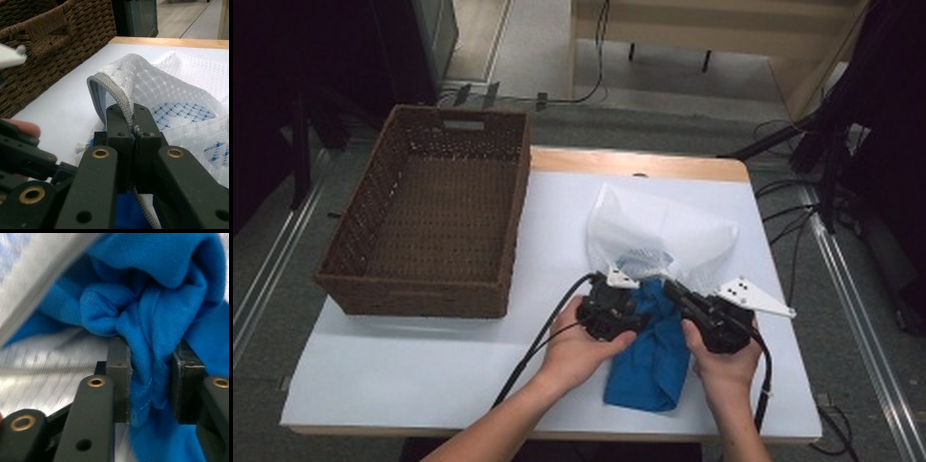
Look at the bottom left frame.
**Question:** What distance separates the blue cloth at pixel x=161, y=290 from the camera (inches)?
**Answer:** 3.6 in.

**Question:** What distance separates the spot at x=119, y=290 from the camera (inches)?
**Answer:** 4.0 in.

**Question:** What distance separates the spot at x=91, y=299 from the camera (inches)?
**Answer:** 3.9 in.

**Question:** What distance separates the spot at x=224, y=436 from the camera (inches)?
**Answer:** 2.1 in.

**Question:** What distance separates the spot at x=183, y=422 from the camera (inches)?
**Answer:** 3.1 in.

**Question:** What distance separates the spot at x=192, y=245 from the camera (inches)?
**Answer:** 3.1 in.

